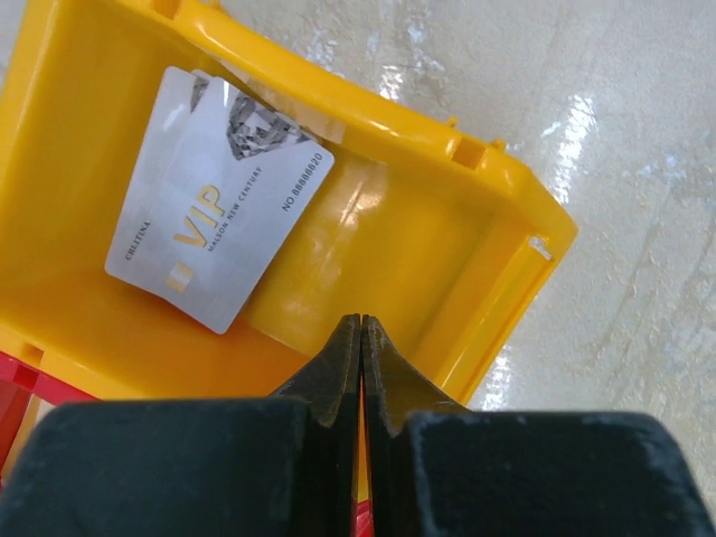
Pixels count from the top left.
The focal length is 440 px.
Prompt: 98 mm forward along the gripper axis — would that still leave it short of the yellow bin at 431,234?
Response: No

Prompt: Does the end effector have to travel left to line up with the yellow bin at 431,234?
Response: No

